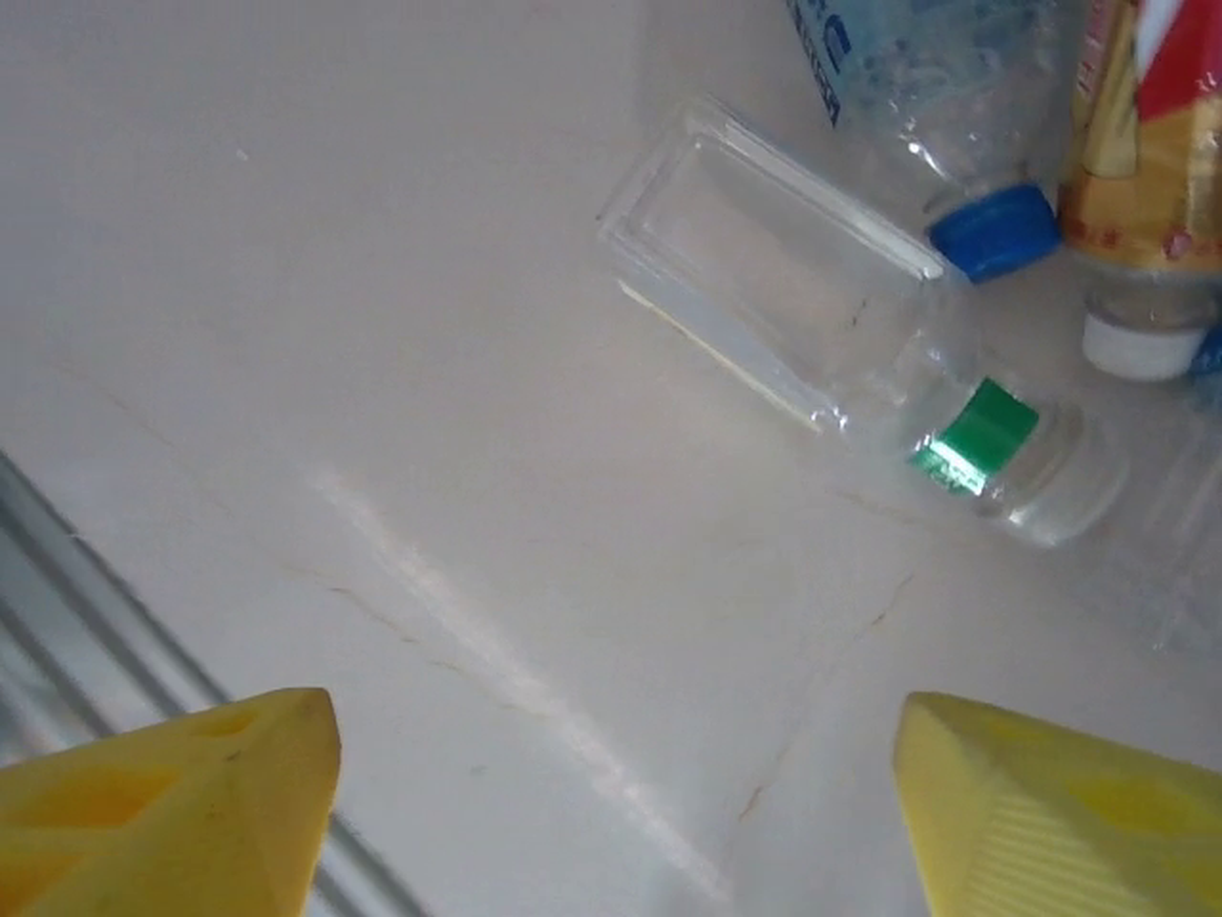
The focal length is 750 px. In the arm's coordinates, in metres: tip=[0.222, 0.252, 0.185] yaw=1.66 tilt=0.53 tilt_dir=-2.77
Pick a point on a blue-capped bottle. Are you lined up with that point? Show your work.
Blue-capped bottle: pixel (936, 96)
Where the gripper would land: (696, 577)
Error right in the picture ~ 0.070 m
Error up in the picture ~ 0.137 m
Picture right, in the arm's axes = (cos(yaw), sin(yaw)) = (cos(1.66), sin(1.66)) = (-0.089, 0.996)
Picture up, in the arm's axes = (-sin(yaw), cos(yaw)) = (-0.996, -0.089)
Move = error right * picture right + error up * picture up = 0.070 * (-0.089, 0.996) + 0.137 * (-0.996, -0.089) = (-0.143, 0.058) m
Goal = tip + move = (0.222, 0.252) + (-0.143, 0.058) = (0.079, 0.310) m
Distance to move = sqrt((-0.143)**2 + 0.058**2) = 0.154 m
Lined up (within 0.02 m)? 0.154 >= 0.02, so no
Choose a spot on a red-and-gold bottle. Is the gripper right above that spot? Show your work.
Red-and-gold bottle: pixel (1146, 134)
Where the gripper would land: (696, 577)
Error right in the picture ~ 0.108 m
Error up in the picture ~ 0.112 m
Picture right, in the arm's axes = (cos(yaw), sin(yaw)) = (cos(1.66), sin(1.66)) = (-0.089, 0.996)
Picture up, in the arm's axes = (-sin(yaw), cos(yaw)) = (-0.996, -0.089)
Move = error right * picture right + error up * picture up = 0.108 * (-0.089, 0.996) + 0.112 * (-0.996, -0.089) = (-0.121, 0.098) m
Goal = tip + move = (0.222, 0.252) + (-0.121, 0.098) = (0.101, 0.350) m
Distance to move = sqrt((-0.121)**2 + 0.098**2) = 0.156 m
Lined up (within 0.02 m)? 0.156 >= 0.02, so no
